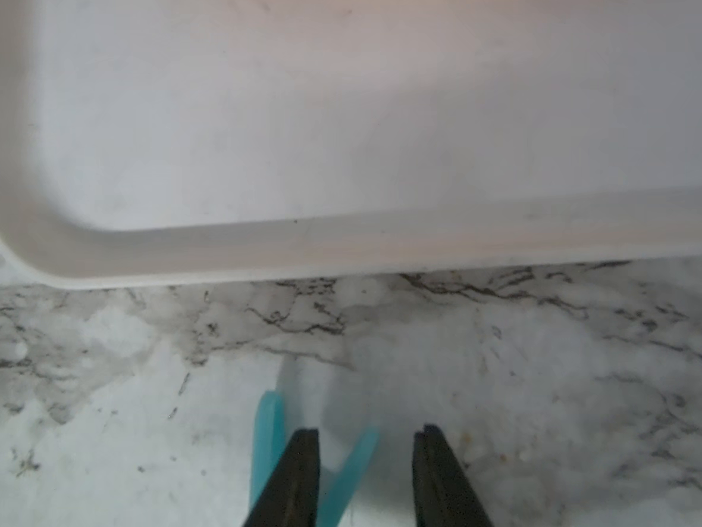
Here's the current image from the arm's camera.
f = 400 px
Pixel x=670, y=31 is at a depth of 8.9cm.
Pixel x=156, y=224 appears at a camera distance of 11.4cm.
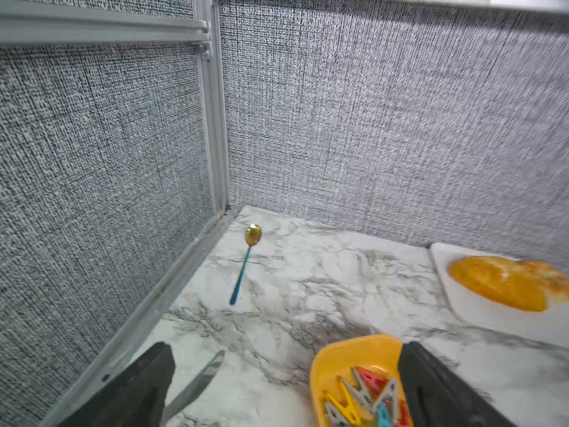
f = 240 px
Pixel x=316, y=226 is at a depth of 62.0cm.
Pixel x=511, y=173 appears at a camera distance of 53.0cm.
